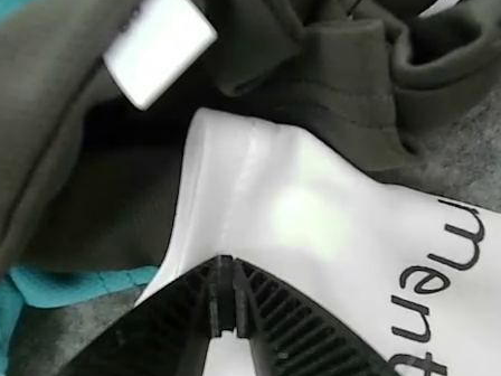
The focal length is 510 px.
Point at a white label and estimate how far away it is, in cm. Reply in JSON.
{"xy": [170, 33], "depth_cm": 7.3}
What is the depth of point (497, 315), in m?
0.146
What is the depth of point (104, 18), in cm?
7.3
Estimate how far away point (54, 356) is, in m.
0.141
